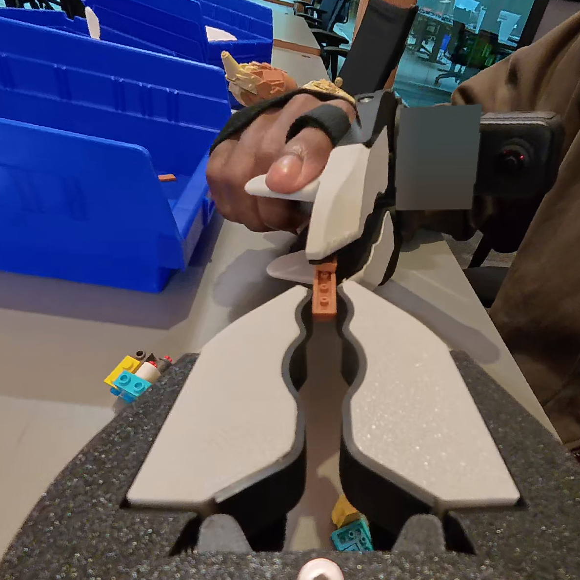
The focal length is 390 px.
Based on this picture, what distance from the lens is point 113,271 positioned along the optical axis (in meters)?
0.264

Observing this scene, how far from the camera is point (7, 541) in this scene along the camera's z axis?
15.3 cm

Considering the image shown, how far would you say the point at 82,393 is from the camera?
0.209 metres

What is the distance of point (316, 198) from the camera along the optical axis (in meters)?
0.153

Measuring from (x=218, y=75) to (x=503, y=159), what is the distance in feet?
0.865

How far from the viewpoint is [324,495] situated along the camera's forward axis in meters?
0.180

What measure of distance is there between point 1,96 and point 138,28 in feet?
1.600

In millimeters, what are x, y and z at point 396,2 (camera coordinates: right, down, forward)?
(396, -1028, 1469)

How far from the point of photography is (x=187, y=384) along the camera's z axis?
0.087 meters

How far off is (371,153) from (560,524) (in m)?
0.149

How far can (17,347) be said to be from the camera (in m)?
0.226

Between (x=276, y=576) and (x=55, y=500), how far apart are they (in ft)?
0.130

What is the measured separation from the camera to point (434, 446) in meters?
0.068

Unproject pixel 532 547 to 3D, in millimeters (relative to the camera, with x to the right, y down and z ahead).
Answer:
(36, 38, 52)

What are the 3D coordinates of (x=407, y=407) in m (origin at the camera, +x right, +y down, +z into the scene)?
(0.024, 0.024, 0.077)

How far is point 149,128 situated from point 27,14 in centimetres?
44.7

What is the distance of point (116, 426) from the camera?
0.078 metres
